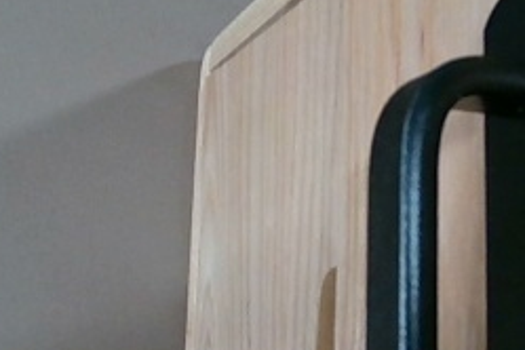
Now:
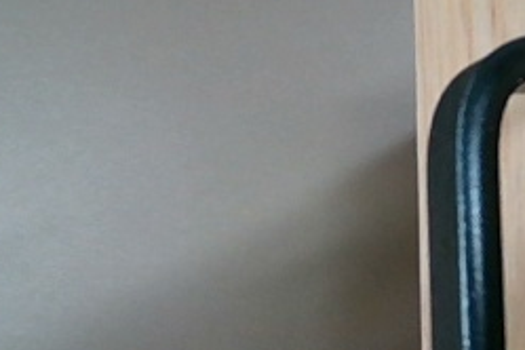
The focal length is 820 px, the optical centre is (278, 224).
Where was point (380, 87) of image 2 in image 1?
[11, 53]
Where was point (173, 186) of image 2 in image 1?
out of view
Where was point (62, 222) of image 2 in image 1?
out of view
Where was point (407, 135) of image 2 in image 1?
[39, 108]
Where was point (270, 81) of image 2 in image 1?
out of view
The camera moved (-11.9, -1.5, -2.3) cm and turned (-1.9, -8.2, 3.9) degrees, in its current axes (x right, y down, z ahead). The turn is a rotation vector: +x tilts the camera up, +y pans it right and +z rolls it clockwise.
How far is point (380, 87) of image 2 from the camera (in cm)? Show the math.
Same point in image 1: (11, 53)
Lens distortion: small
Corrected for the turn = (11, 53) rotated by (1.9, 8.2, -3.9) degrees = (123, 45)
Disparity in x = 123 - 380 = -257 px
Pixels from centre = 123 - 278 = -155 px
Depth = (focal length × move right - pixels from centre × move ahead) / disparity = (820 × (-11.9) - (-155) × (-2.3)) / (-257) = (-9758 - 356.5) / (-257) = -10114.5 / (-257) = 39.4 cm
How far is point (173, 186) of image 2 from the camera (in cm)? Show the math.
Same point in image 1: out of view, so can't triangulate
Depth ≈ 36.4 cm
